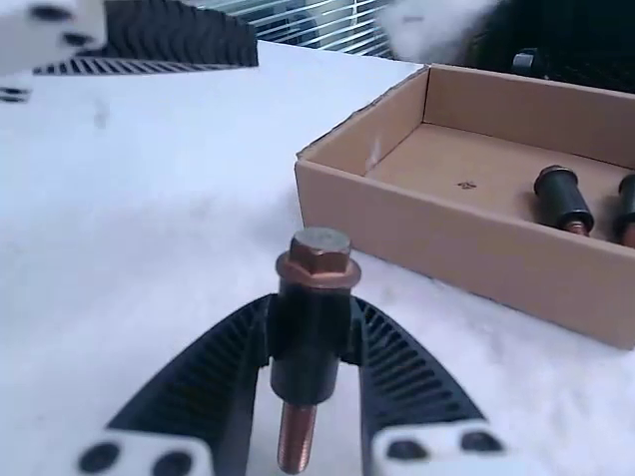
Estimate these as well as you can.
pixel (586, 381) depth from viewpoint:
15.5 centimeters
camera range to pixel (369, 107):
25.5 centimeters
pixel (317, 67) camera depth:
44.9 centimeters
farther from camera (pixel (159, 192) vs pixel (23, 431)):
pixel (159, 192)
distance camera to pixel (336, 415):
15.4 centimeters
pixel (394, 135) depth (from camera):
28.3 centimeters
